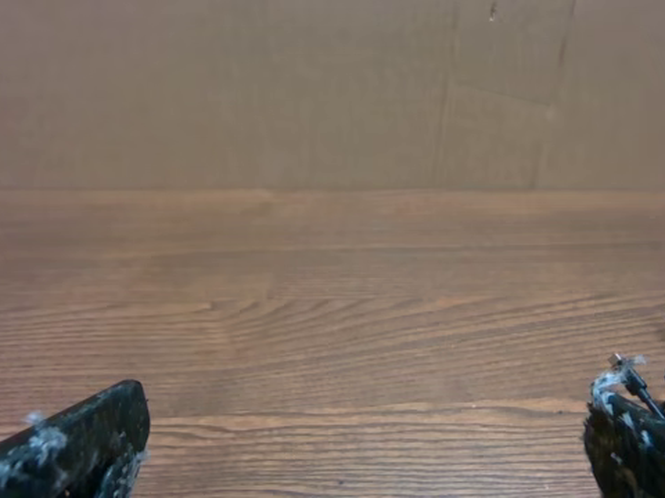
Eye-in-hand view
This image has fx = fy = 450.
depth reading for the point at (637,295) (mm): 399
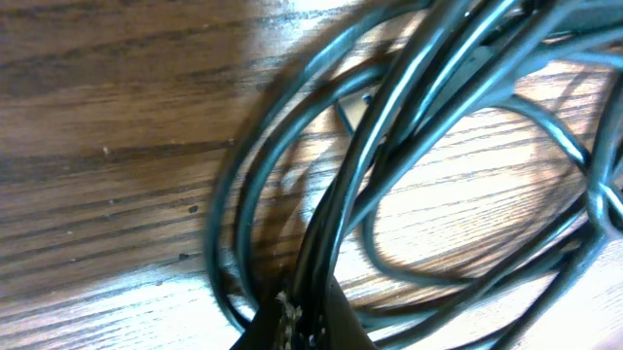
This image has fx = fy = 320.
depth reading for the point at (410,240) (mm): 108
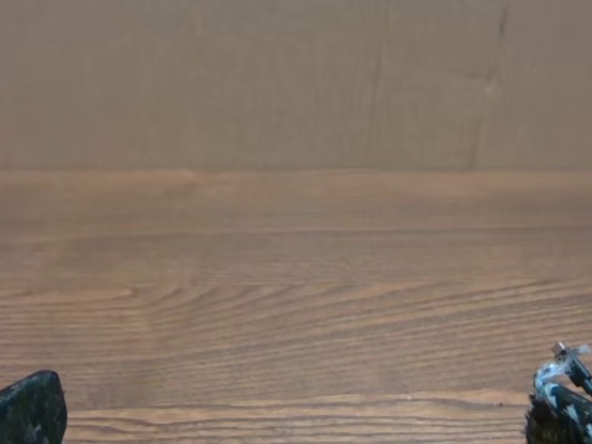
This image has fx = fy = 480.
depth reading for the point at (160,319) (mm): 362
